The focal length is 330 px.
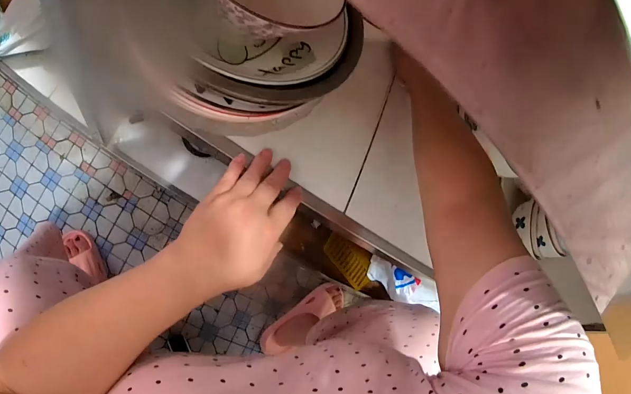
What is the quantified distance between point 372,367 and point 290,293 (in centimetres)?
59.9

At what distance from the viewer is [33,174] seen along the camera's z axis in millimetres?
528

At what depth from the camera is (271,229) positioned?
11.66 inches

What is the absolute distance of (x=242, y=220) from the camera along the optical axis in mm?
278

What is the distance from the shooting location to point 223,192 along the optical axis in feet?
0.978

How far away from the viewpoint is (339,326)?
538mm

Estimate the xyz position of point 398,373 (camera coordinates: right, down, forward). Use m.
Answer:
(0.072, 0.150, 0.242)

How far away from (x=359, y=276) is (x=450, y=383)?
444mm

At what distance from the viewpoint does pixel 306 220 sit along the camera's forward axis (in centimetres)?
54.8

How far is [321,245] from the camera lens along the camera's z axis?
1.915ft

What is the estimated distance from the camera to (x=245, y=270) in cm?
27.0

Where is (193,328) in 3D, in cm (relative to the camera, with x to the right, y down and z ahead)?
(-27.5, 31.5, 68.3)

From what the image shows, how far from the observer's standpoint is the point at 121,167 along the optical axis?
0.646m

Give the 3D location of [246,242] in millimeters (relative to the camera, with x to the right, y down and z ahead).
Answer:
(-58, 40, 273)

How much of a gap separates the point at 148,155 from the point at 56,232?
250mm
